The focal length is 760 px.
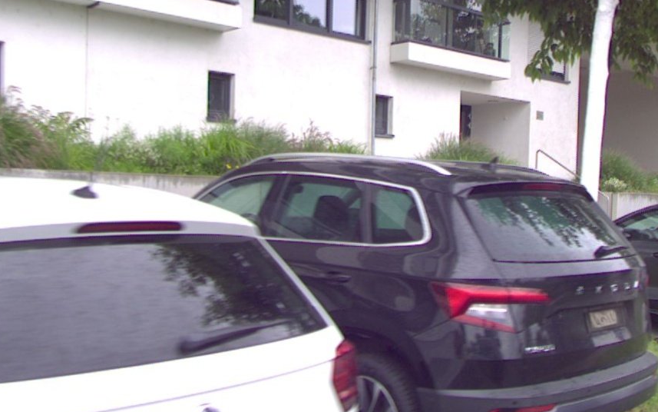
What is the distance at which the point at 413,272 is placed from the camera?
11.9 feet

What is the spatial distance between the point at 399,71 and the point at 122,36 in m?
6.31

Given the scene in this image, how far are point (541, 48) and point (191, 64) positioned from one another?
6750mm

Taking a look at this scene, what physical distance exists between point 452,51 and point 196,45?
6.08m

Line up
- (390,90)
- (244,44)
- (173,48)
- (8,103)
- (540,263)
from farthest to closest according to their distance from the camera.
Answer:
(390,90)
(244,44)
(173,48)
(8,103)
(540,263)

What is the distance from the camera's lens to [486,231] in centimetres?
350

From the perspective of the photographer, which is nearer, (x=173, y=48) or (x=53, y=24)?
(x=53, y=24)

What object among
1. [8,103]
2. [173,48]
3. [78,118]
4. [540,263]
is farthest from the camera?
[173,48]

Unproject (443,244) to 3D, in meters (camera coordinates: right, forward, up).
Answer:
(0.53, 3.53, -0.17)

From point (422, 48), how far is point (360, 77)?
4.95 ft

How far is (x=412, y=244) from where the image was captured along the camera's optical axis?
12.0ft

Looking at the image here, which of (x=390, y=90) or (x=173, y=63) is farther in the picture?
(x=390, y=90)

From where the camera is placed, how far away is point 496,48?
18.0m

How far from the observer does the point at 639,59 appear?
785 cm

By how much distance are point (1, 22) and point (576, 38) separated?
815 cm

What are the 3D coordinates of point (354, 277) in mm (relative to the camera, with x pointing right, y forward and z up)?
(127, 3849, -347)

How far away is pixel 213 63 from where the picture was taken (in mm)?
13545

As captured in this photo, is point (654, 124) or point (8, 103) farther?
point (654, 124)

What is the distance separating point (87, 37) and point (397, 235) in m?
9.77

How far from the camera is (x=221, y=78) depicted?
13860 millimetres

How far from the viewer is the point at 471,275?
3.39 m

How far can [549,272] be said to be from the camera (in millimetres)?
3450

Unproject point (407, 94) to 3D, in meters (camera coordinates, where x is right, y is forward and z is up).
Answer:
(1.71, 16.63, 2.33)
